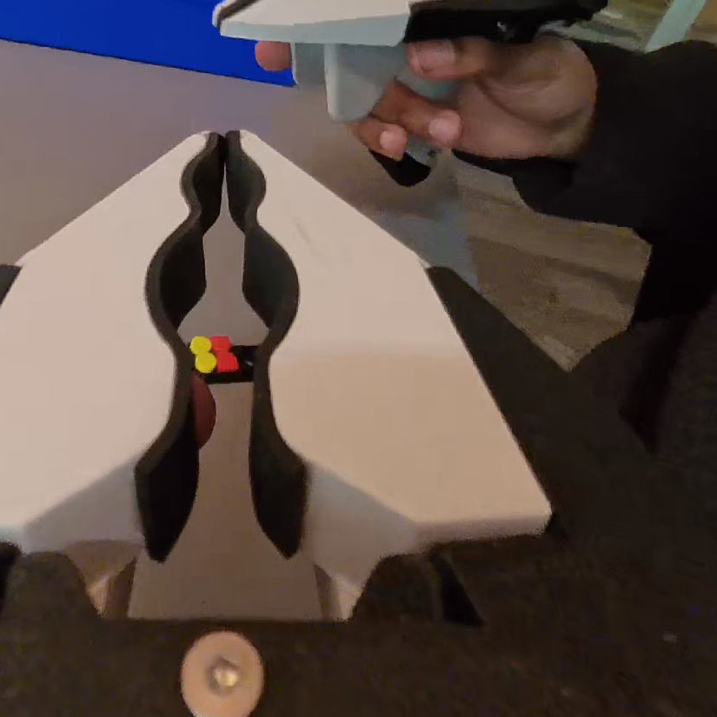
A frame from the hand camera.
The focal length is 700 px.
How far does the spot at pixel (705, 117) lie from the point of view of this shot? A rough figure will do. 14 inches
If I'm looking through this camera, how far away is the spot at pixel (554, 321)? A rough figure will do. 68 inches
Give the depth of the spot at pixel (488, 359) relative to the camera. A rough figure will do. 3 inches
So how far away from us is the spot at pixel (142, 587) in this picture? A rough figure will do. 8 inches
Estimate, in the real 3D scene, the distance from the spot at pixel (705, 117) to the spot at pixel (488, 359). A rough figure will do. 13 inches
